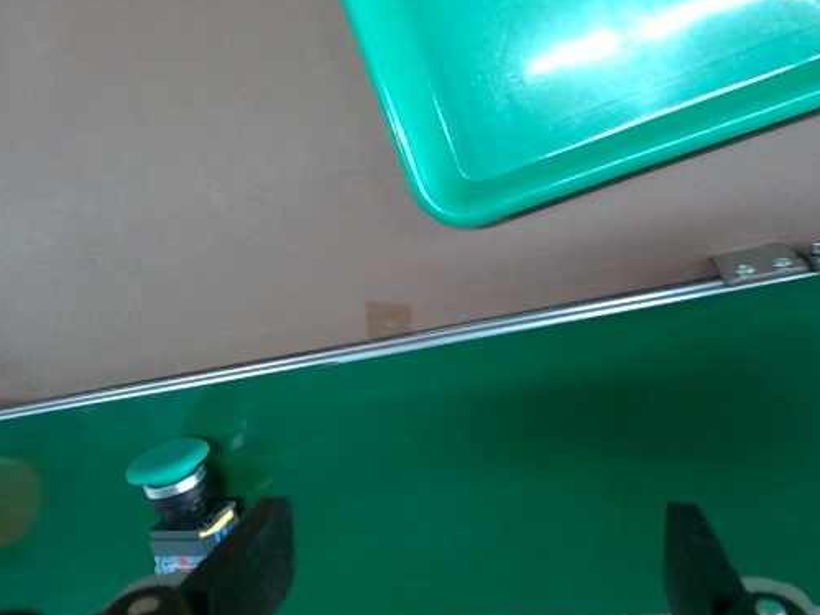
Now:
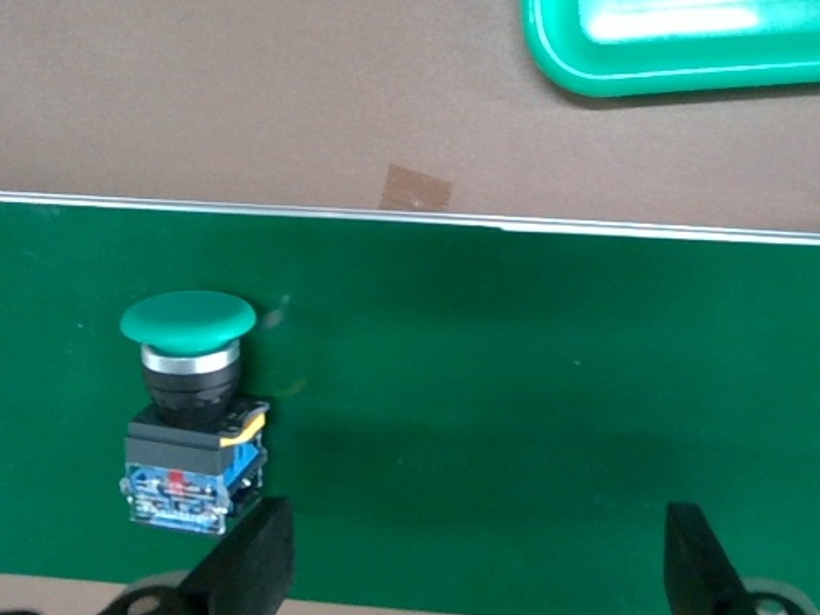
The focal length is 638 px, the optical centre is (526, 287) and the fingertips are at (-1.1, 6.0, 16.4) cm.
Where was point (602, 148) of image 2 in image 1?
[507, 253]
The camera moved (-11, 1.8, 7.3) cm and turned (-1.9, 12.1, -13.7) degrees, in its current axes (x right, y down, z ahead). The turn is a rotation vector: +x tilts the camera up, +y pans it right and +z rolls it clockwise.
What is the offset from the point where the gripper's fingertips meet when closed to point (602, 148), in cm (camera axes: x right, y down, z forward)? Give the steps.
Same point in image 1: (507, 253)
Lens distortion: small
With the camera's turn undone = (507, 253) rotated by (1.9, -12.1, 13.7) degrees = (382, 211)
Parallax in x = 382 - 602 = -220 px
Pixels from centre = 382 - 526 = -144 px
Depth = (focal length × move right - pixels from centre × move ahead) / parallax = (638 × (-11) - (-144) × 7.3) / (-220) = (-7018 - (-1051.2)) / (-220) = -5966.8 / (-220) = 27.1 cm
Right of the camera = (x - centre x) × depth / focal length = (602 - 526) × 27.1 / 638 = 3.2 cm
Down from the camera = (y - centre y) × depth / focal length = (148 - 287) × 27.1 / 638 = -5.9 cm
From the fingertips = (right, down, depth) - fingertips = (3.2, -5.9, 27.1) - (-1.1, 6.0, 16.4) = (4.3, -11.9, 10.7) cm
Between the fingers? no
